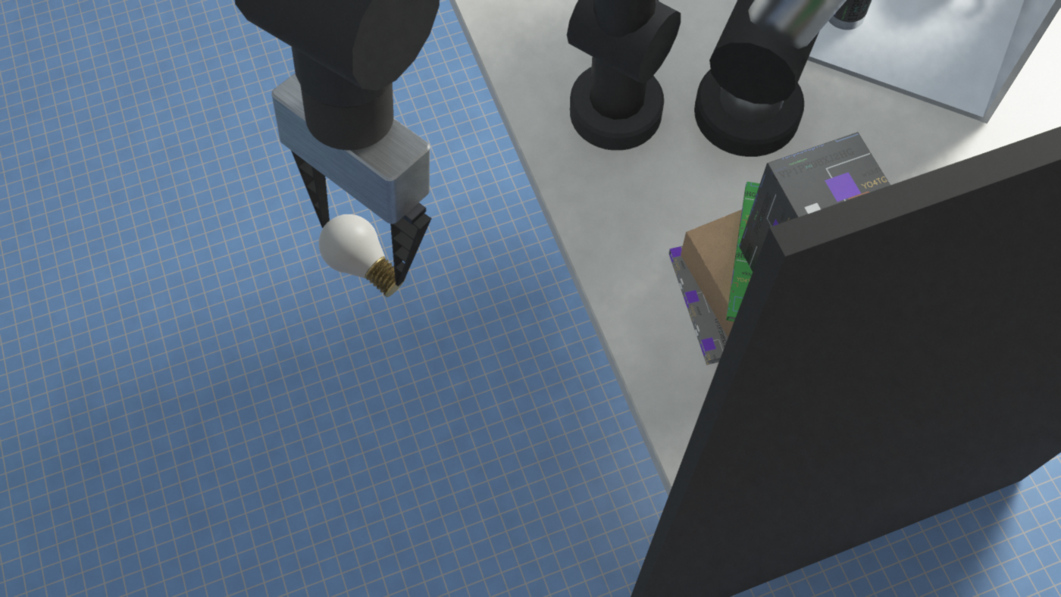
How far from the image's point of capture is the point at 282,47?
97.23 inches

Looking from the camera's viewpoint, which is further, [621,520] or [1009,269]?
[621,520]

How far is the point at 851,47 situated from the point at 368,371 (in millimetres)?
1130

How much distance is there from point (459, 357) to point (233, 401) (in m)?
0.442

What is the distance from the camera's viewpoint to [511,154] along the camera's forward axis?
2338mm

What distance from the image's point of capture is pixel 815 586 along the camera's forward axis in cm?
193.7

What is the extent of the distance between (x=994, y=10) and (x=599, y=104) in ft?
1.801

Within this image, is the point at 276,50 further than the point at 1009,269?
Yes

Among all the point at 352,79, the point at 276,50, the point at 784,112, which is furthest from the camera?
the point at 276,50

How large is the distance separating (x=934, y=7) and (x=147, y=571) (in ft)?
5.223

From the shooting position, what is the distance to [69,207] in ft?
7.529

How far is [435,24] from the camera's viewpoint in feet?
8.175

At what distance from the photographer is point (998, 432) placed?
1.424m

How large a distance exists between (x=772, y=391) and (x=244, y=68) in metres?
1.895

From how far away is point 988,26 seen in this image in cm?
140.6

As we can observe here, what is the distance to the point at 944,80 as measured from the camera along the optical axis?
4.493ft

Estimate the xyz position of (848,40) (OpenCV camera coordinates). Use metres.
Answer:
(0.408, -0.331, 1.399)

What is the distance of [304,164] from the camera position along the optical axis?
899 millimetres

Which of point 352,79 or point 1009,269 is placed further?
point 1009,269

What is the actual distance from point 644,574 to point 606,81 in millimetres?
648

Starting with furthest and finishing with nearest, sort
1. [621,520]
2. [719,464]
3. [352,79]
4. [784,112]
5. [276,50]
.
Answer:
[276,50] → [621,520] → [784,112] → [719,464] → [352,79]

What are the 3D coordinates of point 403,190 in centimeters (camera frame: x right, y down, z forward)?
(-9.2, -7.8, 79.1)

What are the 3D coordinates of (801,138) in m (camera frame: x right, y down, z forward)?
(0.334, -0.198, 1.346)
